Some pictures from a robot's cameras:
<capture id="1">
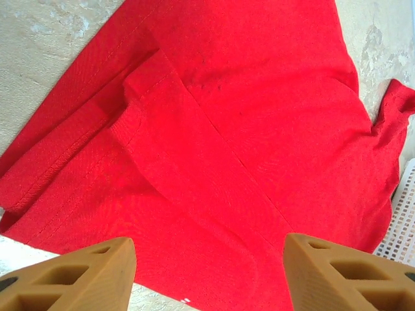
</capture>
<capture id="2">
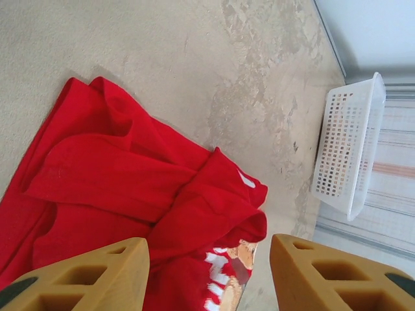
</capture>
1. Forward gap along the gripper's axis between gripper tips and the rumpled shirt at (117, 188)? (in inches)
4.2 inches
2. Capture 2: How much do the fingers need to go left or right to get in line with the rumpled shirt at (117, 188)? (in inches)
3.0 inches left
